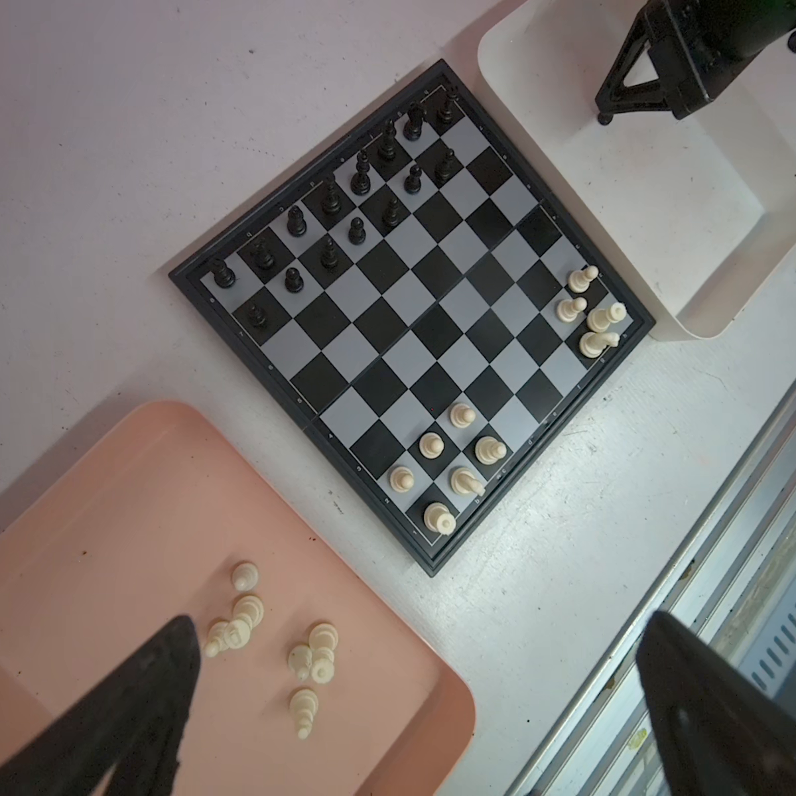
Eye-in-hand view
Q1. From the camera's view, to sweep the black pawn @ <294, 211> away from the gripper, do you sweep to the left?
A1. yes

Q2. If this photo were mirrored left to right, would the part of the pink tray @ <127, 545> end up on the left half?
A2. no

